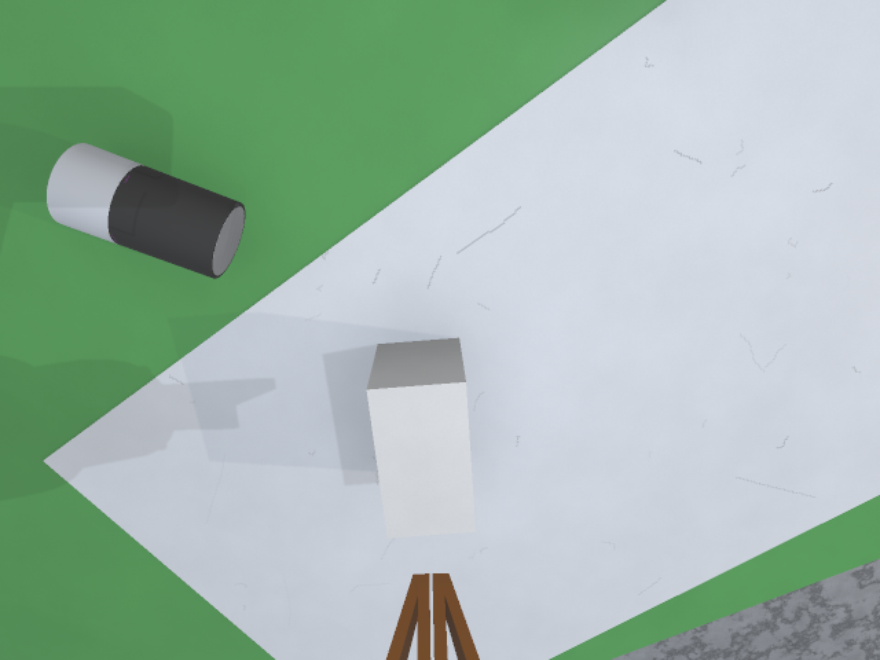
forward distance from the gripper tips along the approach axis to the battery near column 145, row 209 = 105 millimetres.
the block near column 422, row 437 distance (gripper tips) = 91 millimetres.
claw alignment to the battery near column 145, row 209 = 104 millimetres to the left, 73 millimetres up.
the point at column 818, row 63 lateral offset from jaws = 158 millimetres to the right.
